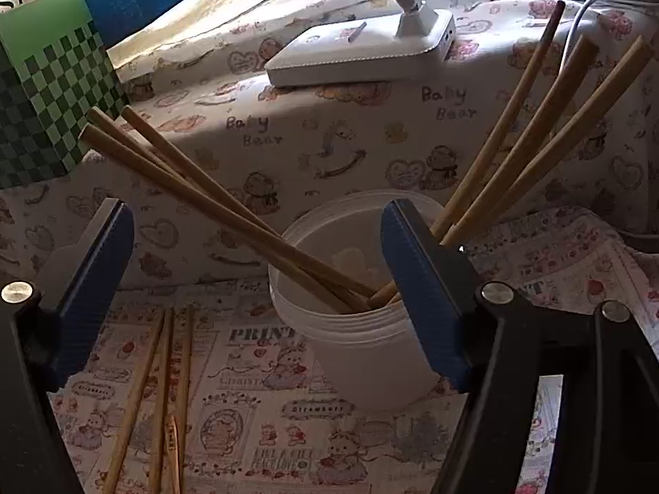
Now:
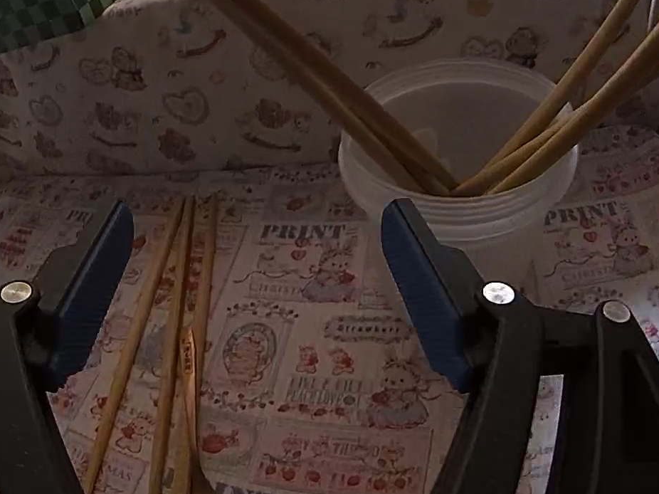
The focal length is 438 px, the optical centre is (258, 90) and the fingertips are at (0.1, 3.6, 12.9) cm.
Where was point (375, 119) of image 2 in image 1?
[291, 256]
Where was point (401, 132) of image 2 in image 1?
[316, 263]
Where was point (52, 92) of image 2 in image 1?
[44, 223]
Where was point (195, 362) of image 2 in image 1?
[178, 441]
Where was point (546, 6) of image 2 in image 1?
[457, 125]
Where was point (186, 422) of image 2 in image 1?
[172, 487]
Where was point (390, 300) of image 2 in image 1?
[335, 385]
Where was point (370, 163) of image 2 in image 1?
[295, 289]
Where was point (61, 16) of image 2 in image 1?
[47, 164]
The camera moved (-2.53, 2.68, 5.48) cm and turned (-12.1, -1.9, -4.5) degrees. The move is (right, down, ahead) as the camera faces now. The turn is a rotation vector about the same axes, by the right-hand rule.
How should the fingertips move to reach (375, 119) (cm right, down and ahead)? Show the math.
In image 1: (291, 256)
Lens distortion: small
Corrected for the turn = (291, 256) rotated by (12.1, 1.9, 4.5) degrees = (295, 160)
Disparity in x = 295 − 375 = -80 px
Pixels from centre = 295 − 258 = 37 px
Depth = (focal length × move right − pixels from centre × move ahead) ÷ disparity = (438 × (-2.53) − 37 × 5.48) ÷ (-80) = (-1108.14 − 202.76) ÷ (-80) = -1310.9 ÷ (-80) = 16.4 cm
Right of the camera = (x − centre x) × depth ÷ focal length = (375 − 258) × 16.4 ÷ 438 = 4.4 cm
Down from the camera = (y − centre y) × depth ÷ focal length = (119 − 90) × 16.4 ÷ 438 = 1.1 cm
Offset = (right, down, depth) − fingertips = (4.4, 1.1, 16.4) − (0.1, 3.6, 12.9) = (4.3, -2.5, 3.5) cm
Between the fingers? no
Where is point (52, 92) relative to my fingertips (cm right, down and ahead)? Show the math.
In image 1: (44, 223)
Lens distortion: too large to triangulate
Depth by eye ≈ 33.0 cm
Right of the camera ≈ -16.9 cm
Down from the camera ≈ 0.2 cm
Offset = (right, down, depth) − fingertips = (-16.9, 0.2, 33.0) − (0.1, 3.6, 12.9) = (-17.0, -3.4, 20.1) cm
Between the fingers? no
